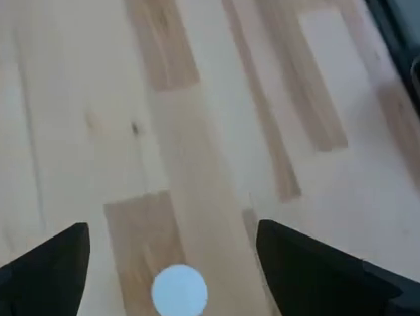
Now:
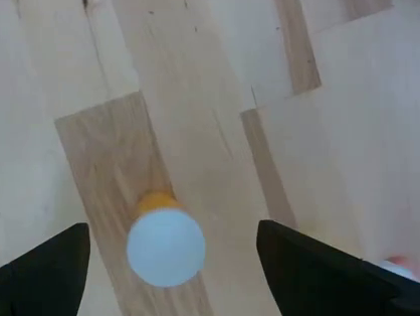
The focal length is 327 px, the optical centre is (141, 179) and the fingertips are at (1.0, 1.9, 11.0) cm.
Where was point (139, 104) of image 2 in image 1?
[166, 199]
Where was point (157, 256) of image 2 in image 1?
[173, 299]
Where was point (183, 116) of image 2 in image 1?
[198, 210]
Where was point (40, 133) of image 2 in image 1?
[92, 213]
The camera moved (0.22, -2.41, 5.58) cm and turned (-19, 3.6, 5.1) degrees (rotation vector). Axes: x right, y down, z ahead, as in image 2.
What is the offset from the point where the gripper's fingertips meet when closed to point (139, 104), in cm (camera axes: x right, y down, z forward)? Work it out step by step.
In image 1: (166, 199)
Lens distortion: small
Corrected for the turn = (166, 199) rotated by (19, -3.6, -5.1) degrees = (143, 87)
Shift in y = 87 - 104 = -17 px
Pixels from centre = 87 - 179 = -92 px
Depth = (focal length * move down - pixels from centre * move ahead) / shift = (327 * (-2.41) - (-92) * 5.58) / (-17) = (-788.07 - (-513.36)) / (-17) = -274.71 / (-17) = 16.2 cm
Right of the camera = (x - centre x) * depth / focal length = (139 - 141) * 16.2 / 327 = -0.1 cm
Down from the camera = (y - centre y) * depth / focal length = (104 - 179) * 16.2 / 327 = -3.7 cm
From the fingertips = (right, down, depth) - fingertips = (-0.1, -3.7, 16.2) - (1.0, 1.9, 11.0) = (-1.1, -5.6, 5.2) cm
Between the fingers? no
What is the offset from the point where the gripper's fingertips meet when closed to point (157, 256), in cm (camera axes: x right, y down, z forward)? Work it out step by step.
In image 1: (173, 299)
Lens distortion: small
Corrected for the turn = (173, 299) rotated by (19, -3.6, -5.1) degrees = (156, 183)
Shift in y = 183 - 256 = -73 px
Pixels from centre = 183 - 179 = 4 px
Depth = (focal length * move down - pixels from centre * move ahead) / shift = (327 * (-2.41) - 4 * 5.58) / (-73) = (-788.07 - 22.32) / (-73) = -810.39 / (-73) = 11.1 cm
Right of the camera = (x - centre x) * depth / focal length = (157 - 141) * 11.1 / 327 = 0.5 cm
Down from the camera = (y - centre y) * depth / focal length = (256 - 179) * 11.1 / 327 = 2.6 cm
From the fingertips = (right, down, depth) - fingertips = (0.5, 2.6, 11.1) - (1.0, 1.9, 11.0) = (-0.5, 0.7, 0.1) cm
Between the fingers? yes
